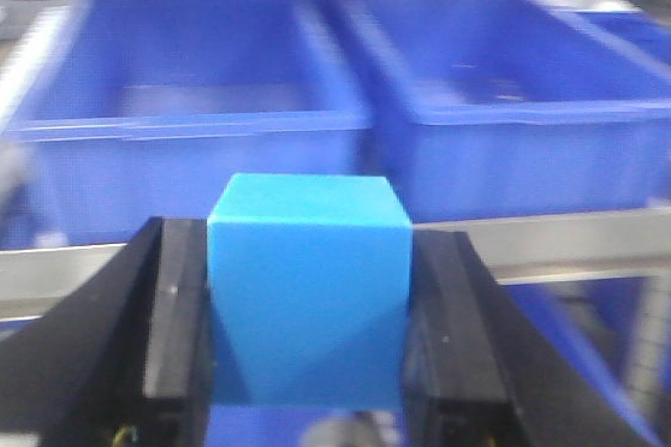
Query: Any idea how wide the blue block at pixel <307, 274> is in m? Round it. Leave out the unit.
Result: 0.03
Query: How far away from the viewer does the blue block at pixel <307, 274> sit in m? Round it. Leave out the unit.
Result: 0.10
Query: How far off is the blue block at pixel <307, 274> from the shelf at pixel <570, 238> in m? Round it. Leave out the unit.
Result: 0.70
